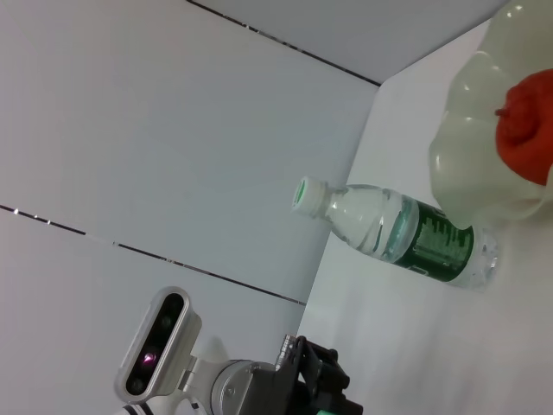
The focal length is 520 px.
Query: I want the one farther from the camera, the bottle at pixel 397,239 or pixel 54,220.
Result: My answer is pixel 54,220.
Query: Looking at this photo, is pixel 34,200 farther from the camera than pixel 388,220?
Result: Yep.
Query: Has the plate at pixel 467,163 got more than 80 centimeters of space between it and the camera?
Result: Nope.
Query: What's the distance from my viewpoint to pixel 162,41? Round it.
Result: Close to 82 centimeters.
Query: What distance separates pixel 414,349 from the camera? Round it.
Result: It's about 52 centimeters away.
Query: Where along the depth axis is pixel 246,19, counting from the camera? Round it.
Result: I'd say 83 centimeters.
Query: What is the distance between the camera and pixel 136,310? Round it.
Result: The depth is 83 centimeters.
